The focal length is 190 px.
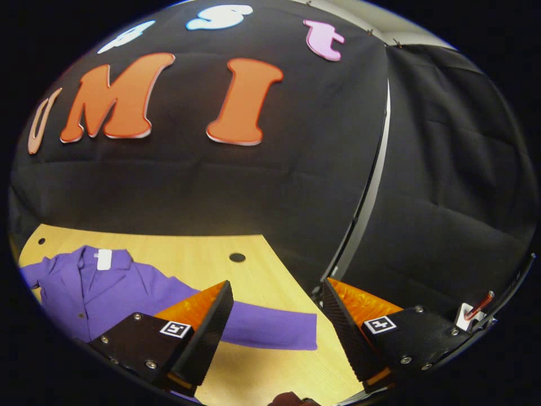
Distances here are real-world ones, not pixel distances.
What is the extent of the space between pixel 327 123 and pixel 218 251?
0.473 m

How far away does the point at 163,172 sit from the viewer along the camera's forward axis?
38.9 centimetres

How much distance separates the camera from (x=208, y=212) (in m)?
0.502

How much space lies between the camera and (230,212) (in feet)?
1.718

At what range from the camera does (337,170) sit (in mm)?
536

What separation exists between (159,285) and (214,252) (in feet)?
0.521

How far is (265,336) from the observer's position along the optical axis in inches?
7.58

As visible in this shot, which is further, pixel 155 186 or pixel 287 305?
pixel 155 186

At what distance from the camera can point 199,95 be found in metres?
0.308

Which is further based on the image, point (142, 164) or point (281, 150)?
point (281, 150)

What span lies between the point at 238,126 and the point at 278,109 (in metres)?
0.110

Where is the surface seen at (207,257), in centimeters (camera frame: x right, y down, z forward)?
(-13.6, 13.4, 35.7)

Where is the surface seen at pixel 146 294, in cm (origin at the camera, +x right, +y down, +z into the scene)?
(-21.2, 17.4, 21.6)

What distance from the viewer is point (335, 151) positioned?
0.501m

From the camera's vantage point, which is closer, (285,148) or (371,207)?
(285,148)

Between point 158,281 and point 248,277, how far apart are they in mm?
177

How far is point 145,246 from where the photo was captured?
0.328 meters

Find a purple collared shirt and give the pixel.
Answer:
[96,287]

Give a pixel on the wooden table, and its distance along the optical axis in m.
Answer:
[180,248], 0.362 m
